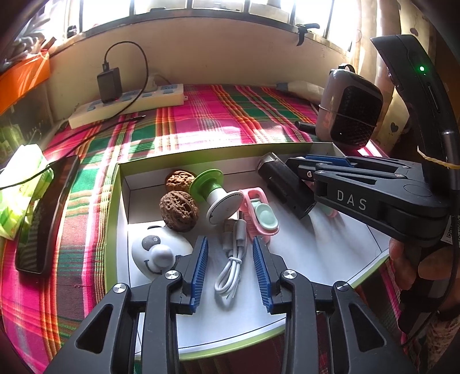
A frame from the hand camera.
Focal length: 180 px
<question>Seen from the camera, does reaching the green-and-white spool from its left put the hand between the black block located at (284, 184) and the green-and-white spool? Answer in JSON.</question>
<answer>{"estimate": "no"}</answer>
<question>Suppose a gust pushed the black block located at (284, 184) leftward in the camera's view. Would that bring it nearer to the green-and-white spool side to side? Answer in JSON.</question>
<answer>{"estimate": "yes"}</answer>
